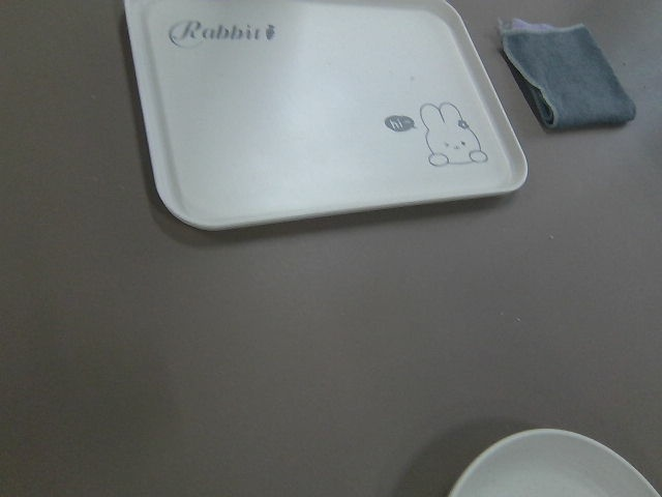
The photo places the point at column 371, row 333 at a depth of 33 cm.
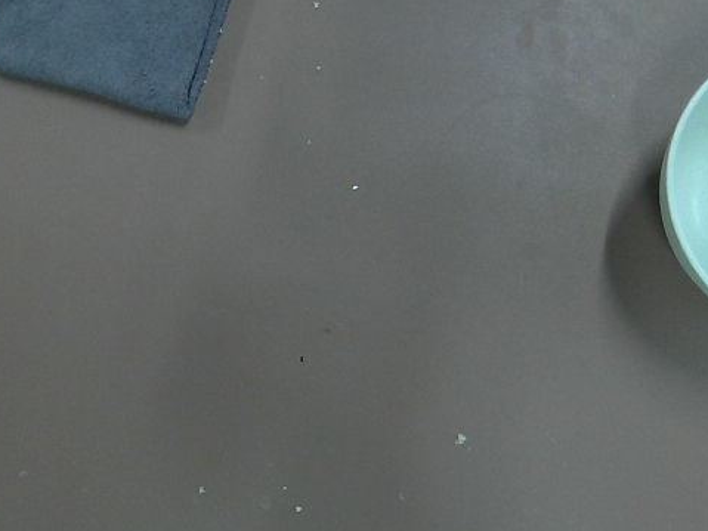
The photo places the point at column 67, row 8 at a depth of 37 cm.
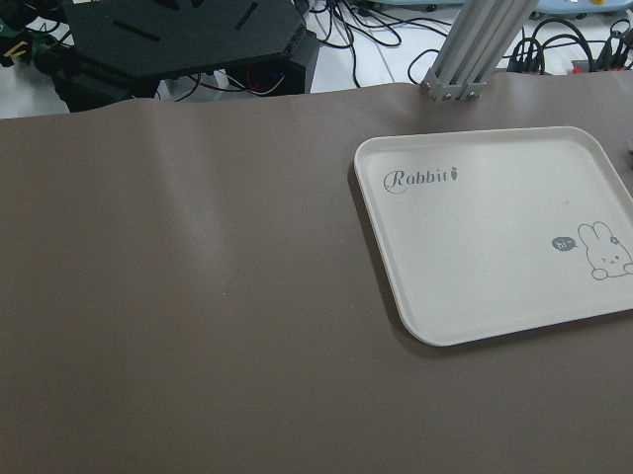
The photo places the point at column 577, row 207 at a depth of 50 cm.
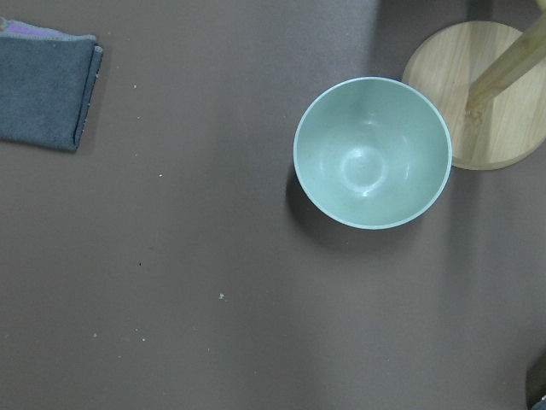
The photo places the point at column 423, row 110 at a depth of 35 cm.
